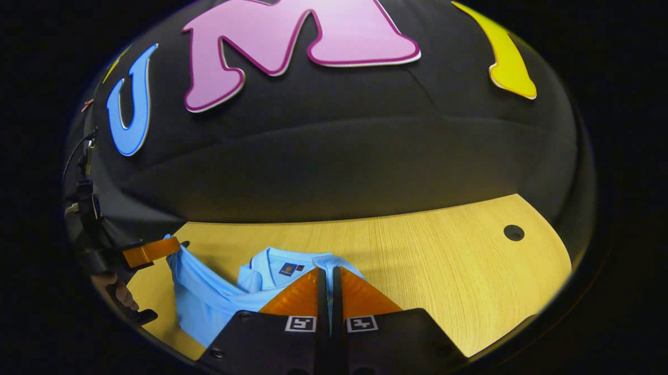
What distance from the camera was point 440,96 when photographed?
0.202 meters

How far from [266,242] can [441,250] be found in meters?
0.353

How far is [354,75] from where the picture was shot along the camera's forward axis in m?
0.194

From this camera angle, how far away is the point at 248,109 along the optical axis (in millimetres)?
221

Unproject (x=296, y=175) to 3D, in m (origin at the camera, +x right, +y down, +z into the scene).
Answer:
(-0.065, -0.023, 0.306)

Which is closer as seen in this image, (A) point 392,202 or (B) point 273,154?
(B) point 273,154

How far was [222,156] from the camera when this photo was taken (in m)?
0.275

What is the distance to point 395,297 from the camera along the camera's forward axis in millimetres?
197

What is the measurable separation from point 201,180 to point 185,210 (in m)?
0.231

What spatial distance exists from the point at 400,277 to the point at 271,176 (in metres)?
0.289

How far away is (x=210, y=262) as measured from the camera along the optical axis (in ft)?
1.023

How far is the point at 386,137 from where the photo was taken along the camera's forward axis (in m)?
0.252

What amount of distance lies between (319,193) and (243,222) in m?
0.247

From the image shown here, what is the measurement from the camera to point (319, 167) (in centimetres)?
29.3

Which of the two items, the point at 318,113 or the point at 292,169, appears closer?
the point at 318,113

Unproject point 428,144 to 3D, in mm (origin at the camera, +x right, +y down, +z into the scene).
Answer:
(152, -78, 254)

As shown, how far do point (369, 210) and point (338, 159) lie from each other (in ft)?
0.484

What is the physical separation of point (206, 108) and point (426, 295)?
1.491 ft

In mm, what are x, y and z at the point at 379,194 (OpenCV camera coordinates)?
(85, 15, 330)

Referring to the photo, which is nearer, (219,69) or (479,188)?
(219,69)

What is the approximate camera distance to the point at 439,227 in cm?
30.1
